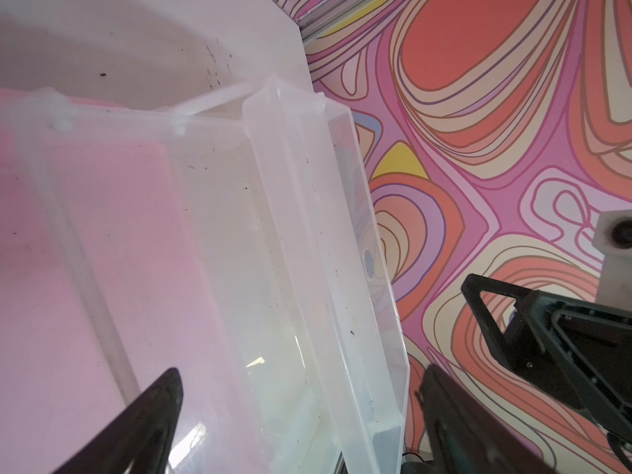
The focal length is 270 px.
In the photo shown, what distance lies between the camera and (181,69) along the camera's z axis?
258 millimetres

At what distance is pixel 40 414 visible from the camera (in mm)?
134

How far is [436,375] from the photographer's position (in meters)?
0.09

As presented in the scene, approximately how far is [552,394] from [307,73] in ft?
1.90

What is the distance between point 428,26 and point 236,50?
1.298 ft

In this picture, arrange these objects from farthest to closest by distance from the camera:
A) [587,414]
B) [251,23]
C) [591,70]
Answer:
1. [591,70]
2. [251,23]
3. [587,414]

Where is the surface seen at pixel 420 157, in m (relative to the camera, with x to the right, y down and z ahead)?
(0.215, -0.155, 0.567)

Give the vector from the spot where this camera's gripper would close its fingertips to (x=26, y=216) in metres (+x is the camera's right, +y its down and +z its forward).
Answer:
(-0.157, -0.060, 0.045)

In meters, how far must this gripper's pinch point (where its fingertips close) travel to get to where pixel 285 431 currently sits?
0.27

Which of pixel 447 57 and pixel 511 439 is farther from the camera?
pixel 447 57

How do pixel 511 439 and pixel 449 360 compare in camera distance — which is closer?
pixel 511 439

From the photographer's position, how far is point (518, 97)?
487 mm

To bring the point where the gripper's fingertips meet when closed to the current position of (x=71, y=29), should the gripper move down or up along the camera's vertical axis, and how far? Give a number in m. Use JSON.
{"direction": "up", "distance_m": 0.188}

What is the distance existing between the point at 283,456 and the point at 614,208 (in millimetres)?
615

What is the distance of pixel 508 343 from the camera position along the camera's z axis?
227mm

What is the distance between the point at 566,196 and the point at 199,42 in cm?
61.4

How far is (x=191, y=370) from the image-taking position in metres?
0.22

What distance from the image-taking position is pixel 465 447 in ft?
0.25

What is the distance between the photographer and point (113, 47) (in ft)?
0.66

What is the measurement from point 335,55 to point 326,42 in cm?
3.7

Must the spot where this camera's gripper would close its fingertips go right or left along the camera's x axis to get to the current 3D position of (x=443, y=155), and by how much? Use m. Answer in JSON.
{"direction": "right", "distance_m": 0.261}

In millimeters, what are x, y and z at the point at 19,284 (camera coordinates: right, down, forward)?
(-161, 24, 134)

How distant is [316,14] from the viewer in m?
0.58

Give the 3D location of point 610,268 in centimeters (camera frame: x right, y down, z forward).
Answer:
(22.0, 2.2, 21.3)

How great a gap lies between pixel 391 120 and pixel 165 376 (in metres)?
0.60

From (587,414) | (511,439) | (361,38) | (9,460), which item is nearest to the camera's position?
(511,439)

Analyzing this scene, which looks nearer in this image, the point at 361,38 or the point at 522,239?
the point at 522,239
